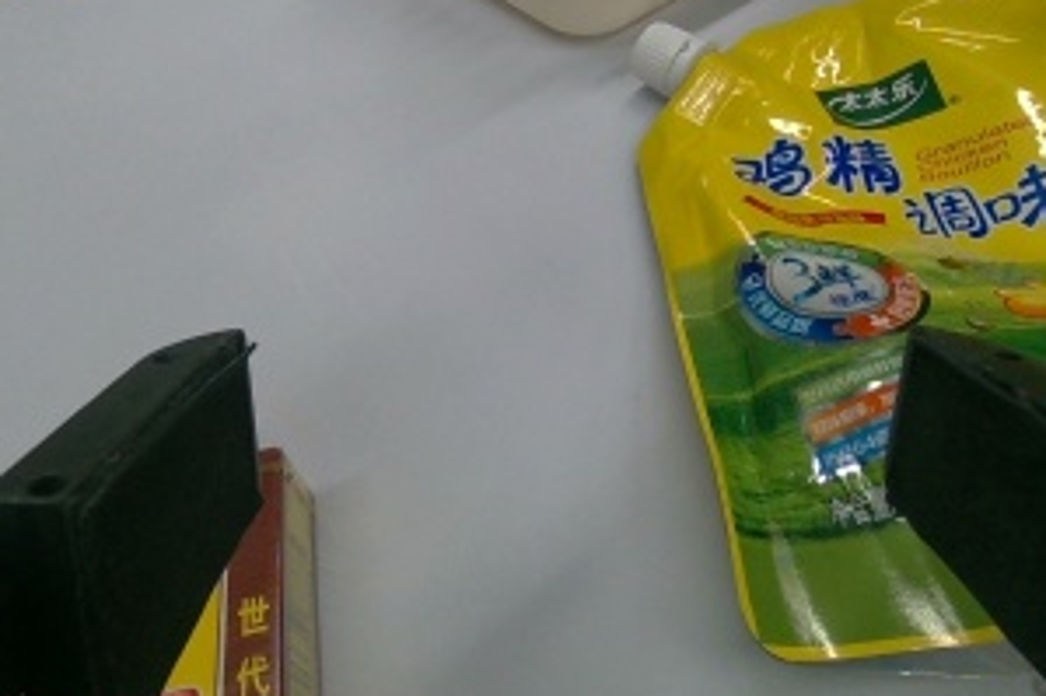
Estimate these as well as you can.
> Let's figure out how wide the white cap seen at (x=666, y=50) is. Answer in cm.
roughly 1.9 centimeters
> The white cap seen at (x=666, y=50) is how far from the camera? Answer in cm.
The depth is 23.7 centimeters.
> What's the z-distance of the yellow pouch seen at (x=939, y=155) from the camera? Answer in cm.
About 20.9 centimeters.
